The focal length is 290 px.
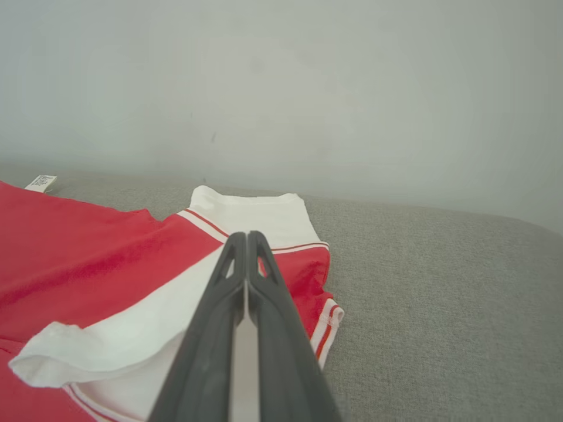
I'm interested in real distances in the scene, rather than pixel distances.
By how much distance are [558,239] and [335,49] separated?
352 mm

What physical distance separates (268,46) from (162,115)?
0.204 m

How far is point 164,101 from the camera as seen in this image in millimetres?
461

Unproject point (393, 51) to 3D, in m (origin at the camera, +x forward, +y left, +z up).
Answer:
(0.383, -0.140, 0.199)

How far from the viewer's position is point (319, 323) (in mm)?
208

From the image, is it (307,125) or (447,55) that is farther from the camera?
(307,125)

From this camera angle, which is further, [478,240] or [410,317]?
[478,240]

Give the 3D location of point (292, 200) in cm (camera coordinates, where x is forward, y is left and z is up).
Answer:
(34.7, -1.4, 1.3)

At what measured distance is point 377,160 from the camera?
1.547 feet

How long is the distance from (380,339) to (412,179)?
335 mm

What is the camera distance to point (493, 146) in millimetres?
433

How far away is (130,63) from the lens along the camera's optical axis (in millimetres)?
432

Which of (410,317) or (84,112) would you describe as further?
(84,112)

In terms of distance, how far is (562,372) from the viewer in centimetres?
20.3

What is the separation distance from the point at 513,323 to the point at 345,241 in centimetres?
14.9

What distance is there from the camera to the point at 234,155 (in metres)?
0.503

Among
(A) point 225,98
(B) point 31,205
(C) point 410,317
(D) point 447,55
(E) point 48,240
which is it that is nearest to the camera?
(C) point 410,317

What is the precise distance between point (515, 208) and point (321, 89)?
0.368 m

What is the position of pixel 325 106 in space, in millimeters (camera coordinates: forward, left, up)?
(434, -64, 151)

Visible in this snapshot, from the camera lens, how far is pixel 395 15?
36.1 centimetres

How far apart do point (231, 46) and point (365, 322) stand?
1.259 feet

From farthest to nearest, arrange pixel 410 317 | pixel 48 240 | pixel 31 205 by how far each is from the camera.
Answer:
pixel 31 205 > pixel 48 240 > pixel 410 317

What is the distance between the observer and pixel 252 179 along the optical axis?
52.5 cm
